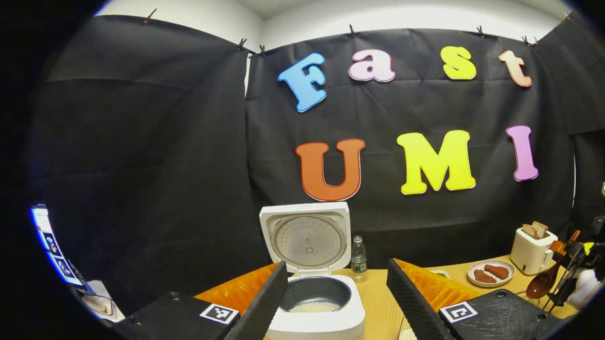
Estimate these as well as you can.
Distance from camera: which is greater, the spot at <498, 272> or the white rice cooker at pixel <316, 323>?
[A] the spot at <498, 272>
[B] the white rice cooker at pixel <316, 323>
A
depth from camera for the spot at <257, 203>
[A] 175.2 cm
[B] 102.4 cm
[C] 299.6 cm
B
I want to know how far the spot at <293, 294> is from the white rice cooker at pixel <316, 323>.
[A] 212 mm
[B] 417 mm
A
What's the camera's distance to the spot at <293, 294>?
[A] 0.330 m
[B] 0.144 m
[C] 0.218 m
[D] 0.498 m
D
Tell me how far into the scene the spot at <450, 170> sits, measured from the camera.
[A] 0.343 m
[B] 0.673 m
B
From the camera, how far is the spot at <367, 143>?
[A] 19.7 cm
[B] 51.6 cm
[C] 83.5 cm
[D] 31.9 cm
C
